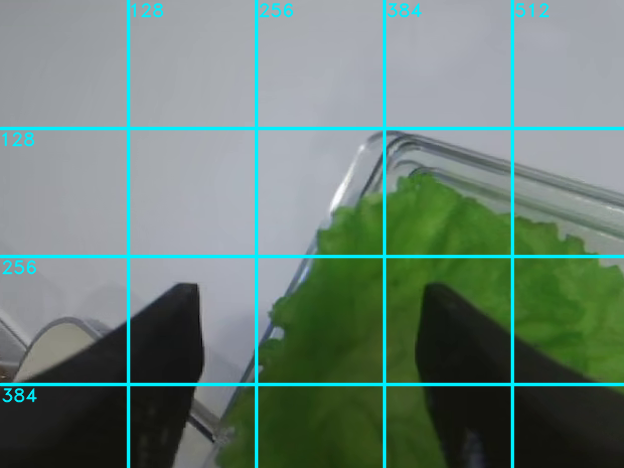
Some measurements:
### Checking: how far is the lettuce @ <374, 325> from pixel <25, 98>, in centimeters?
roughly 37.7 cm

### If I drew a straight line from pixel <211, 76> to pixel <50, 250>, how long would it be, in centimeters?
roughly 15.6 cm

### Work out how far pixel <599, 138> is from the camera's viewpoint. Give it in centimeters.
roughly 19.2 cm

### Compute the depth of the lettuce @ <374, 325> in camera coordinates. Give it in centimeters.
roughly 14.4 cm

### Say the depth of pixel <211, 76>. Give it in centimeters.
roughly 30.3 cm

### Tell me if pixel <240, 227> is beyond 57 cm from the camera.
no

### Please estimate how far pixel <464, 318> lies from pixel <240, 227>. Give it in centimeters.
roughly 17.8 cm

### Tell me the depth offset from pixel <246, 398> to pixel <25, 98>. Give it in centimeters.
roughly 27.4 cm

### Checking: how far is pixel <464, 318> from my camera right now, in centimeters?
roughly 9.8 cm

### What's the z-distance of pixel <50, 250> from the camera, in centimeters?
roughly 32.7 cm

